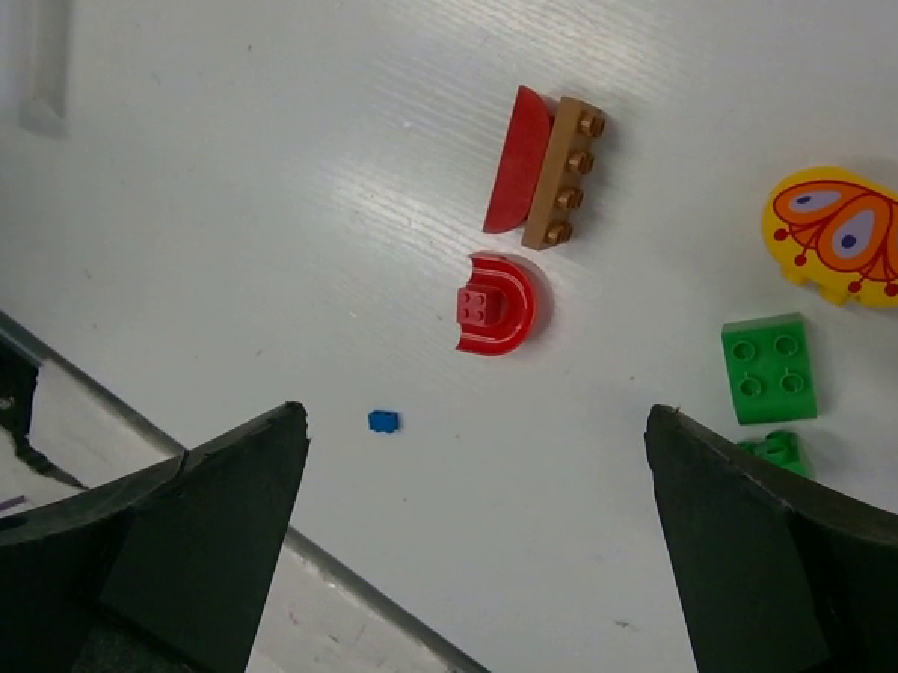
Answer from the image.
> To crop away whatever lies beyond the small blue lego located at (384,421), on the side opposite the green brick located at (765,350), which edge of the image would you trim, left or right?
Left
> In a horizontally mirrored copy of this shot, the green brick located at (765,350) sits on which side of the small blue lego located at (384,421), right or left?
Left
